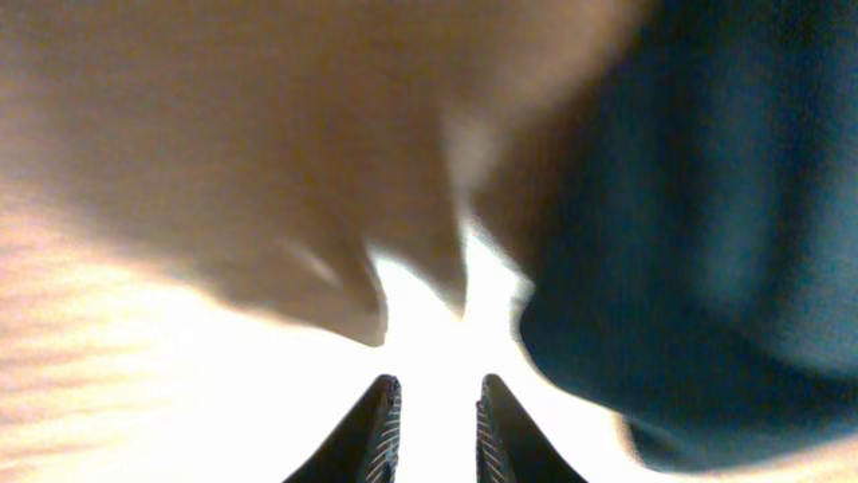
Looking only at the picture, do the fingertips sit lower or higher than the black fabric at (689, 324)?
Lower
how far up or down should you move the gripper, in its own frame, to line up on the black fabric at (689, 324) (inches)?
0.1 inches up
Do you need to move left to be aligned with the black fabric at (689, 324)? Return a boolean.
False
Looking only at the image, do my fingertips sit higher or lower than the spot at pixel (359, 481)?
Higher
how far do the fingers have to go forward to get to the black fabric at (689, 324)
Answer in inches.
0.9 inches
